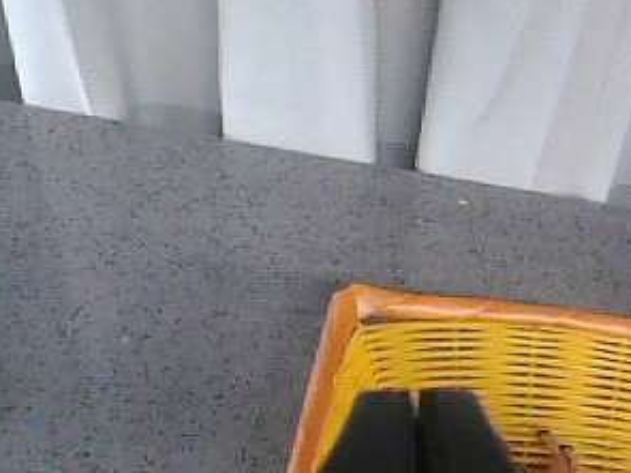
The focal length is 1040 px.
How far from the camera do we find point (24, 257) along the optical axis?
0.636 meters

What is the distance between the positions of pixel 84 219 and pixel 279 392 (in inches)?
7.01

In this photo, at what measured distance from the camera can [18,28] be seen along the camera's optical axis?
2.253 feet

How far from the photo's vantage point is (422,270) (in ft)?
2.009

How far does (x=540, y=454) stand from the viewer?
51.8 cm

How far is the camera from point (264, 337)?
58.9 cm

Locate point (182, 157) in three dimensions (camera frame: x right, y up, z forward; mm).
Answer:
(-84, 51, 685)

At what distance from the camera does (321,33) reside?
0.608 meters

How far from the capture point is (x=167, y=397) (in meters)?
0.566

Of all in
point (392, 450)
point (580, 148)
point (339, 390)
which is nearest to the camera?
point (392, 450)

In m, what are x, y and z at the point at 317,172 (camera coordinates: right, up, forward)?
(0.001, 0.041, 0.671)

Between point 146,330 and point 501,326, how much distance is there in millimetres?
202

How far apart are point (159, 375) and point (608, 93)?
296 millimetres

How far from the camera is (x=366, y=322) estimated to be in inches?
21.07

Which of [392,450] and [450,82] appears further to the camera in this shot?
[450,82]

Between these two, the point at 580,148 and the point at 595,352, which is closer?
the point at 595,352

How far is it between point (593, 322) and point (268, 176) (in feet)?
0.807

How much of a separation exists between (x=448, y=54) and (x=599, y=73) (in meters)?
0.087

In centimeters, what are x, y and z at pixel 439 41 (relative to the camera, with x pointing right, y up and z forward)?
(7.1, 11.1, 59.1)

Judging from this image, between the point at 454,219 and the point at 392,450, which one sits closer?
the point at 392,450

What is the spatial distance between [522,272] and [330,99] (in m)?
0.160

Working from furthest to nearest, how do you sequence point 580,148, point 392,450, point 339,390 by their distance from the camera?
point 580,148 > point 339,390 > point 392,450

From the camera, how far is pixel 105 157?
2.256ft
